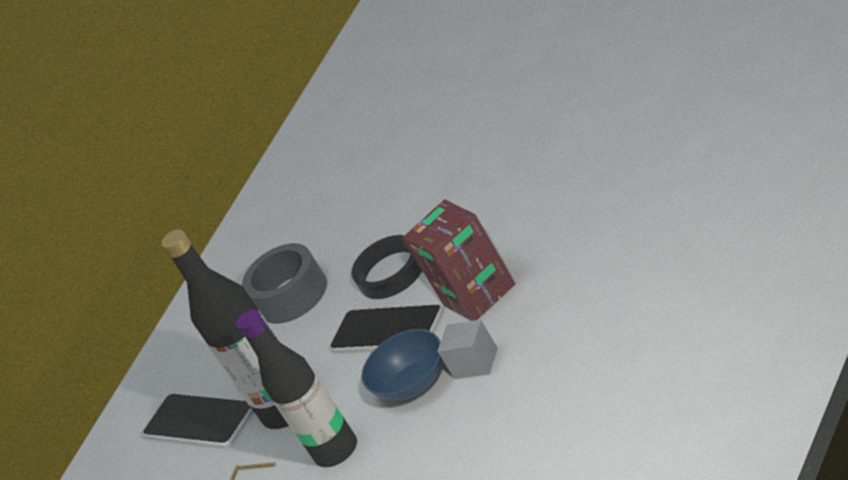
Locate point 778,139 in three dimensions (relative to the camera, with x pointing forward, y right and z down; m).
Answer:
(3.151, 0.441, -0.125)

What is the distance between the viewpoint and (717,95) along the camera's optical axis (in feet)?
10.738

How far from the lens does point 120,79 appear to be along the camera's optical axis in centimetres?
541.3

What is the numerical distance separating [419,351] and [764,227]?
45.1 cm

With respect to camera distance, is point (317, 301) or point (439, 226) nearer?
point (439, 226)

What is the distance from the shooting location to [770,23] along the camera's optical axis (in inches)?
131.39

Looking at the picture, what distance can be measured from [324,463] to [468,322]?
24.4 centimetres

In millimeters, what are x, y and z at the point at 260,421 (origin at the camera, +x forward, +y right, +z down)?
(3183, -205, 228)

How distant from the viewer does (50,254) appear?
5023mm

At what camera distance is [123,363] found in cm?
463.9

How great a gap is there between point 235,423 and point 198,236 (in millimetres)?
1667

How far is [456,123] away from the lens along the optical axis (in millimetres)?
3488

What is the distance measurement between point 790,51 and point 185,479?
0.950m

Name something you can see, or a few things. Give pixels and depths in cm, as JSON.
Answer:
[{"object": "phone", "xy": [198, 420], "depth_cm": 323.7}]

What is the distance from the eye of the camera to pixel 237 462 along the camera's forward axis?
124.14 inches

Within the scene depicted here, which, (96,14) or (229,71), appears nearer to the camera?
(229,71)

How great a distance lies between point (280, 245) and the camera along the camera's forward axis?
3.371 m

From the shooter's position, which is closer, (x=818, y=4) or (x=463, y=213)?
(x=463, y=213)
